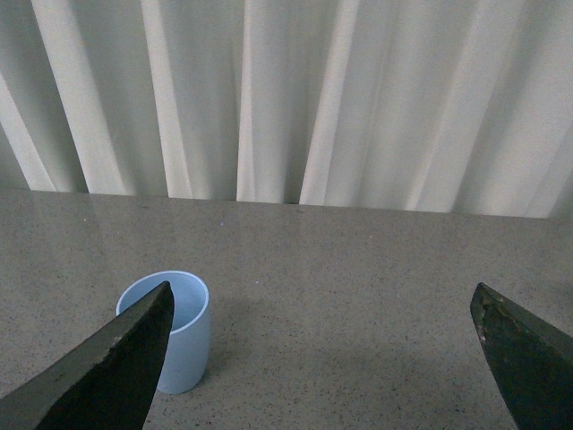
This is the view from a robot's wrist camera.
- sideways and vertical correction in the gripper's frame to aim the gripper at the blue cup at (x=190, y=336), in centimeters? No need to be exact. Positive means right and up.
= -9, -16
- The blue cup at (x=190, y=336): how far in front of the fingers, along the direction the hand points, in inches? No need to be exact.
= 5
